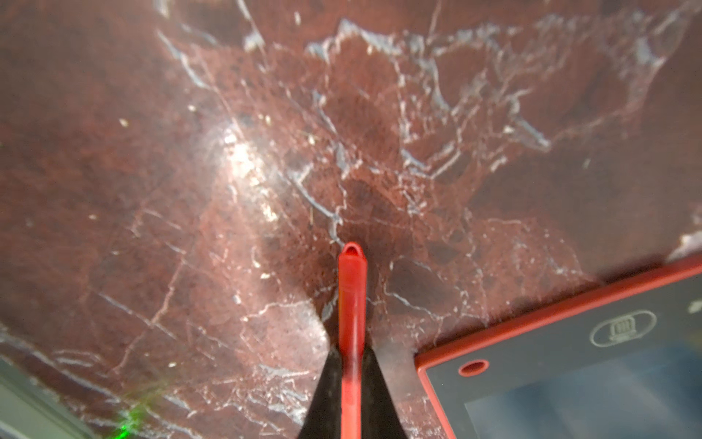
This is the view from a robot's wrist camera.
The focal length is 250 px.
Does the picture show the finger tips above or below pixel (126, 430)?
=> The finger tips appear above pixel (126, 430) in the picture.
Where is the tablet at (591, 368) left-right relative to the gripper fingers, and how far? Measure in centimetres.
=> From here, 9.3 centimetres to the right.
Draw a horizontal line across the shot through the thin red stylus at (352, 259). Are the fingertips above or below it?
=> In the shot, the fingertips are below the thin red stylus at (352, 259).
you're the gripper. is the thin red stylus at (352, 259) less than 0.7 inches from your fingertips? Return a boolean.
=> false
